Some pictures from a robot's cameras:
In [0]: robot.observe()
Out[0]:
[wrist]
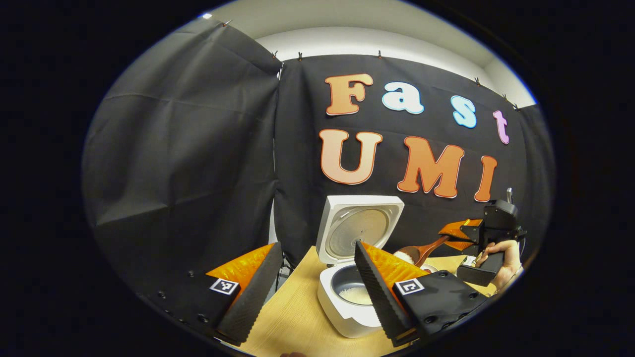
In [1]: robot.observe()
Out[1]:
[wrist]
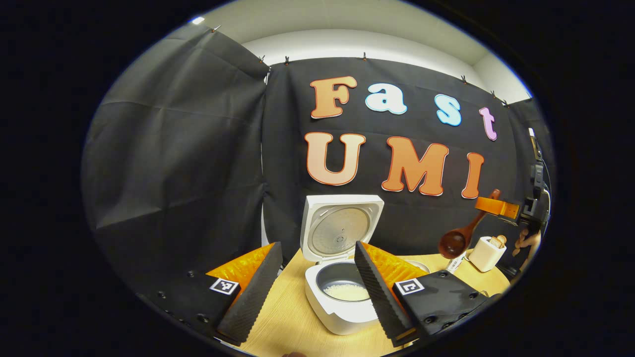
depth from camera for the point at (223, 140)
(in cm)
63.7
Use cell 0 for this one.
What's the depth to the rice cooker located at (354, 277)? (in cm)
42.5
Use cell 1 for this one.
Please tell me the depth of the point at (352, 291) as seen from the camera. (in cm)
40.7
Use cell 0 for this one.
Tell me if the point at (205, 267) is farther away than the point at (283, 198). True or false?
False.
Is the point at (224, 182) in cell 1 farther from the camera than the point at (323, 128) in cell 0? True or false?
False.
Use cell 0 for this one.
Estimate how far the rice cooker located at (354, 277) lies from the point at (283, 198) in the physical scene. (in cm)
69.1
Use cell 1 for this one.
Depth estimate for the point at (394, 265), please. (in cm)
9.2
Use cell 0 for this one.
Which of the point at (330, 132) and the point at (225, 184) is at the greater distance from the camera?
point at (330, 132)
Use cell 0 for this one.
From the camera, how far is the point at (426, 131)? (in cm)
63.5
